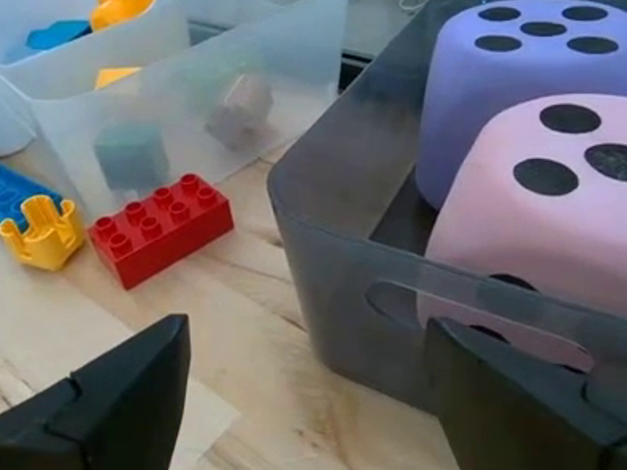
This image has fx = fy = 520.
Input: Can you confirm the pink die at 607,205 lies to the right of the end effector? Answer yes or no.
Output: yes
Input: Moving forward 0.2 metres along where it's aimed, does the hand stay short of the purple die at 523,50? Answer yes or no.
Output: no
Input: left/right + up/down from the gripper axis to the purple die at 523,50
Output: Just 0.090 metres right and 0.057 metres up.
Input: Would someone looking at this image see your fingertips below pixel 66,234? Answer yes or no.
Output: Yes.
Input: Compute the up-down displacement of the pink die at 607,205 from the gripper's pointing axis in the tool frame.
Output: A correction of 0.020 metres up.
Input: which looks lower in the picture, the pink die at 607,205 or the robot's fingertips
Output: The robot's fingertips are lower in the picture.
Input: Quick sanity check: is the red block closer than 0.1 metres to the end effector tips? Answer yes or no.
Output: no
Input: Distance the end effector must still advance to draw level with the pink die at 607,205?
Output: Still 0.031 metres.
